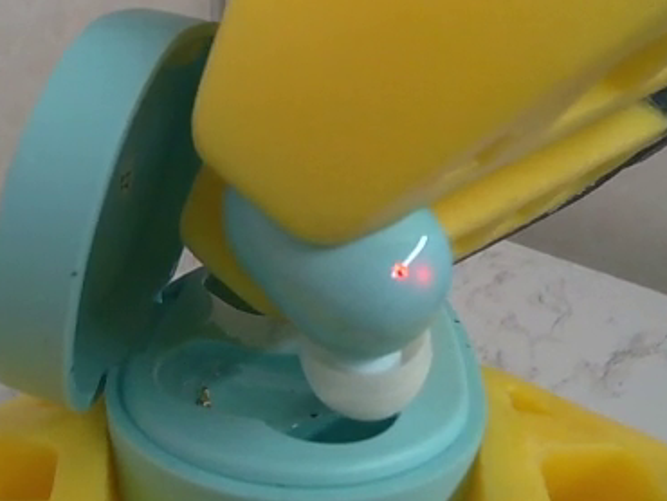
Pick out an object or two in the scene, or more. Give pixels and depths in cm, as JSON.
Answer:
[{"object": "teal charging case", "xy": [291, 492], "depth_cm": 5.8}, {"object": "teal earbud", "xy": [339, 276], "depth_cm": 5.3}]

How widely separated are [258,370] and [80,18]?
2.213 ft

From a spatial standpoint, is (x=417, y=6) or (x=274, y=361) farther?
(x=274, y=361)

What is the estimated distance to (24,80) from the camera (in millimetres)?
627

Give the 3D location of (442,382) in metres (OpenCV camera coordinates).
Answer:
(0.011, 0.013, 0.072)

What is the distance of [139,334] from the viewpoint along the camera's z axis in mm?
76

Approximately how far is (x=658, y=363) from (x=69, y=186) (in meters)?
0.629

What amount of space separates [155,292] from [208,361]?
1.2cm

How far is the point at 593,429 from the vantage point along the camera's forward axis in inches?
2.85

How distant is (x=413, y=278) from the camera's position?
0.174ft

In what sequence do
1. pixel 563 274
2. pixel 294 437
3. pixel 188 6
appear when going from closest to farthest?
pixel 294 437 < pixel 563 274 < pixel 188 6

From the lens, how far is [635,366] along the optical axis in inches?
23.47

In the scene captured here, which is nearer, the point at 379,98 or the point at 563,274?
the point at 379,98

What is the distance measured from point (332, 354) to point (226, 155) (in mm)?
19

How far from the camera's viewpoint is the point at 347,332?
0.180 feet

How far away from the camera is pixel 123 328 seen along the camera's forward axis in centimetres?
7.4

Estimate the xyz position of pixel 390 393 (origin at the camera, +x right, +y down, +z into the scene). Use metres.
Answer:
(0.005, 0.012, 0.063)

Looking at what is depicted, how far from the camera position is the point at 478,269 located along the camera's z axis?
27.31 inches
